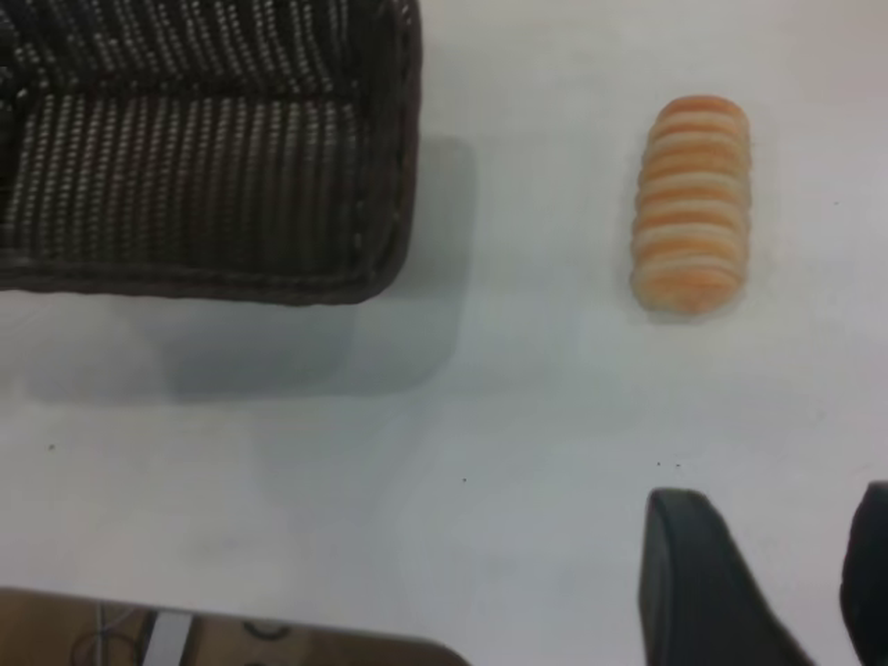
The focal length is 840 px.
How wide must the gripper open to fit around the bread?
6.5 centimeters.
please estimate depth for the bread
47.6 centimeters.
